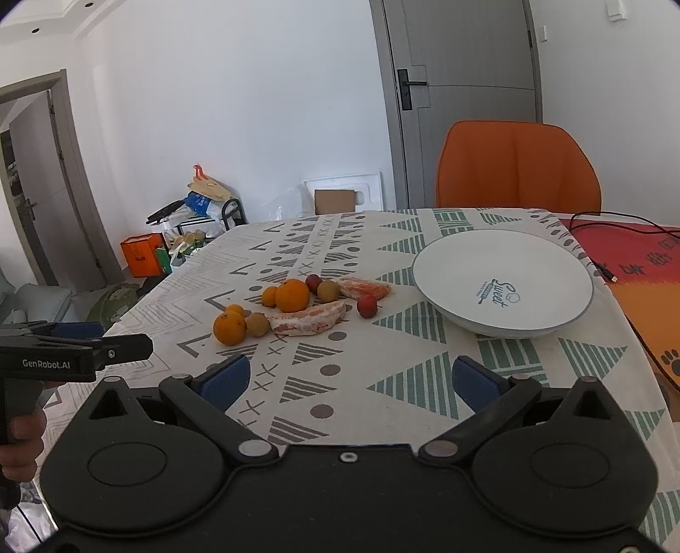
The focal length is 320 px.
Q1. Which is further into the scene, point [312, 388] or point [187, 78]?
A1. point [187, 78]

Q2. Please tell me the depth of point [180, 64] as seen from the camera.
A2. 4.8 ft

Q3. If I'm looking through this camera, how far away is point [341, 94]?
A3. 4.9 ft

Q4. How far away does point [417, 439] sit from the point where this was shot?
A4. 0.7 ft

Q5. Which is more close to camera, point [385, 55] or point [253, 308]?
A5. point [253, 308]

